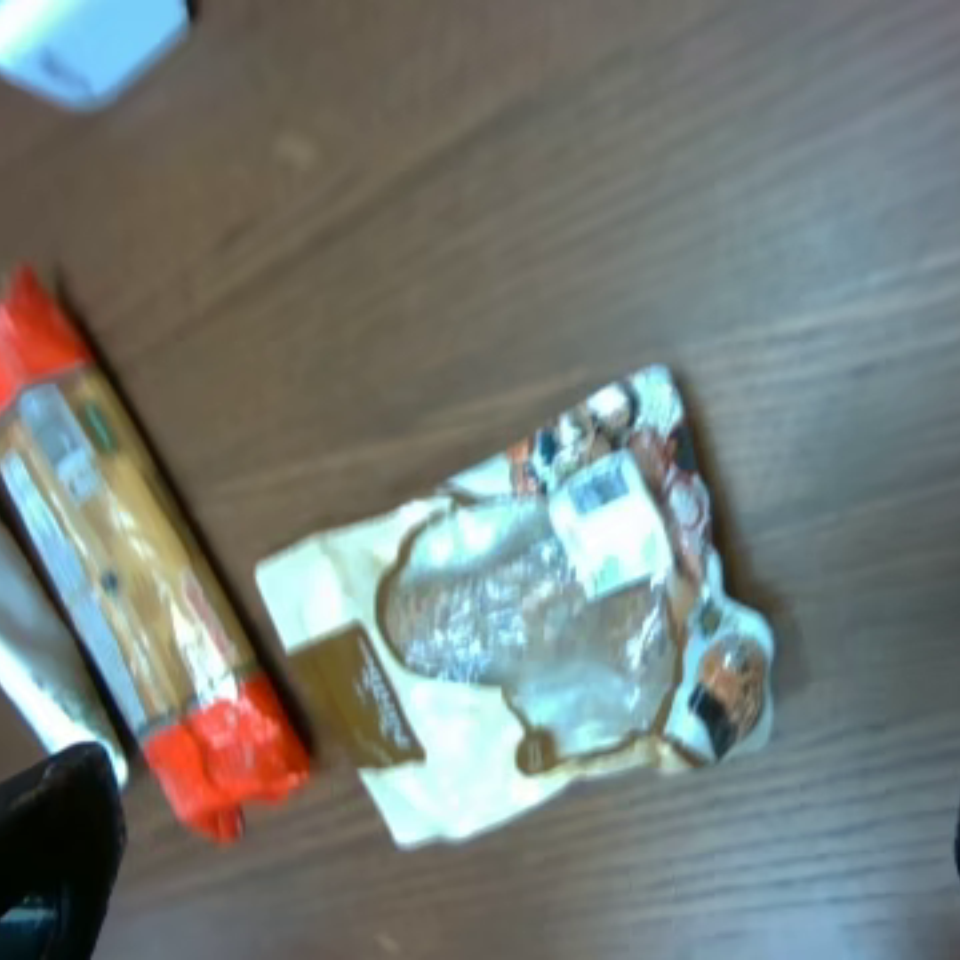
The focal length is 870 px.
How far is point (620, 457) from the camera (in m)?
0.338
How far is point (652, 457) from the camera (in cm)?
33.5
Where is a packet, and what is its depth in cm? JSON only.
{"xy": [529, 654], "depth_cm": 35.9}
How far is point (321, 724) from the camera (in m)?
0.441
